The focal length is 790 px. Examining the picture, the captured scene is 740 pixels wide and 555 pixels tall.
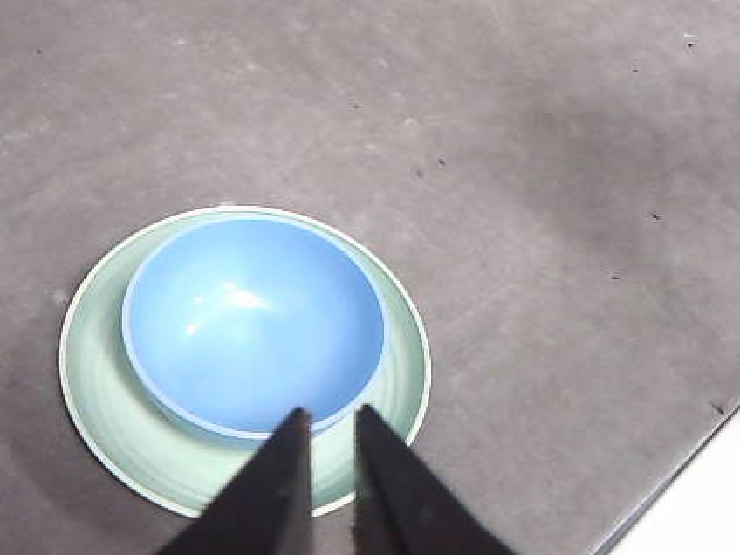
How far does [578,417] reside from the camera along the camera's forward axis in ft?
1.577

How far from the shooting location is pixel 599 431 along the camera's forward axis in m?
0.478

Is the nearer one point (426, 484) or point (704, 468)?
point (426, 484)

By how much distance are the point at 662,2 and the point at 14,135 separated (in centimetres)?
63.3

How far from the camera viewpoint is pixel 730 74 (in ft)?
2.461

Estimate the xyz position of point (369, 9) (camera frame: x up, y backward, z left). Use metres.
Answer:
(0.238, -0.693, 0.001)

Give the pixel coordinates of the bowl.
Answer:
[252, 318]

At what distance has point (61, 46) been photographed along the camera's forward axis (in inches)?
22.85

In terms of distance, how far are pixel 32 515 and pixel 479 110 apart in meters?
0.437

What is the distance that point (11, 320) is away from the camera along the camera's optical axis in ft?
1.435

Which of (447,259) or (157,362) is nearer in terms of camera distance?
(157,362)

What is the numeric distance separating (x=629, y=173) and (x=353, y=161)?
22.3cm

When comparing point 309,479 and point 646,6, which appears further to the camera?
point 646,6

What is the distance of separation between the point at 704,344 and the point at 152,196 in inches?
14.80

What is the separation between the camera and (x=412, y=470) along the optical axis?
0.100 meters

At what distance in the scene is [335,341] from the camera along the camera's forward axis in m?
0.455

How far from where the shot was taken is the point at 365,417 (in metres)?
0.118

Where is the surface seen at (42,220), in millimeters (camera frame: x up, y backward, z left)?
(35, -482, 202)
